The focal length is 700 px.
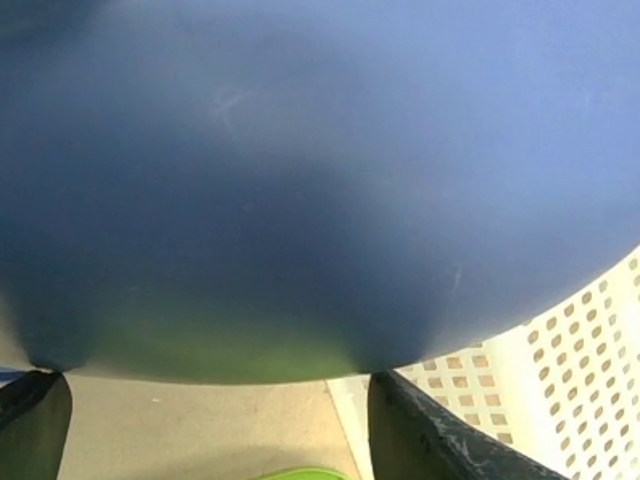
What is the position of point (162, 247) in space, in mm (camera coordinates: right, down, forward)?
(-18, 1, 76)

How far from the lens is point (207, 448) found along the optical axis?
0.342 m

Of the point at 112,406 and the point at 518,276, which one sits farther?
the point at 112,406

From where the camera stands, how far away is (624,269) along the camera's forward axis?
38.9 cm

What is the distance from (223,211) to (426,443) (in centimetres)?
5.0

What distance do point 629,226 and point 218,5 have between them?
65mm

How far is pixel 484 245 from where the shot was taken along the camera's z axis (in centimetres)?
8.5

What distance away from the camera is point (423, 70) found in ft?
0.242

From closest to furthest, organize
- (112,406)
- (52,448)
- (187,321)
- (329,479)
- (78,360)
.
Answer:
(187,321)
(78,360)
(52,448)
(112,406)
(329,479)

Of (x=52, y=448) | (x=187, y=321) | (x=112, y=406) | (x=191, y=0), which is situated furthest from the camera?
(x=112, y=406)

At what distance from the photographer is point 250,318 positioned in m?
0.087

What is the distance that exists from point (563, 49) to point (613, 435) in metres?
0.337

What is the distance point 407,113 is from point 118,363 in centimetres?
6.1

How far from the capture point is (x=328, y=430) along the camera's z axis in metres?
0.387

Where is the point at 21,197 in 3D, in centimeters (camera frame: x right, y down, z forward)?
(-3.2, -0.5, 7.1)

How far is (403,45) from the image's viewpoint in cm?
7.2

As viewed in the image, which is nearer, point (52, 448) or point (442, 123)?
point (442, 123)

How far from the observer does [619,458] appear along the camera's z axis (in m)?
0.371

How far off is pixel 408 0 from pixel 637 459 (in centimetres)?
37.6

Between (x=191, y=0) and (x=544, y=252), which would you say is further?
(x=544, y=252)

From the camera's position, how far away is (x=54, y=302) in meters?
0.085

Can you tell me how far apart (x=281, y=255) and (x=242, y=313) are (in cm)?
1.2

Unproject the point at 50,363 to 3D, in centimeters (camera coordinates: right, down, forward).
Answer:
(-4.7, 2.1, 11.5)
